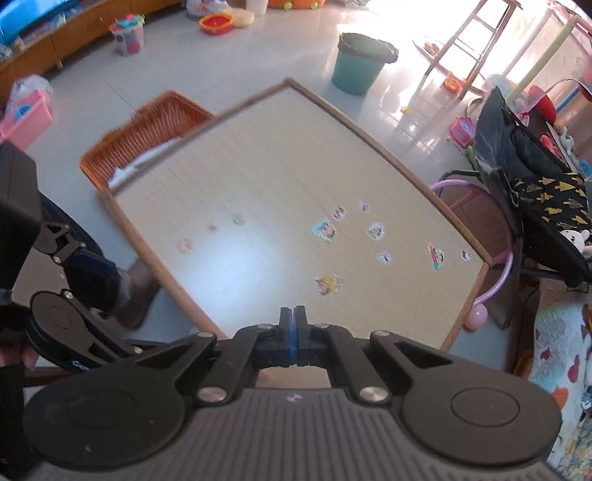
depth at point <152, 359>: 67 millimeters.
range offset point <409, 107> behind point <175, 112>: 463 millimeters.
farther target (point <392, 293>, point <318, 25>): Point <318, 25>.
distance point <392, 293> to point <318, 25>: 1930 millimeters.
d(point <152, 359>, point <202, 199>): 312 millimeters.
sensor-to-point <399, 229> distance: 391 millimeters.
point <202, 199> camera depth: 352 millimeters.
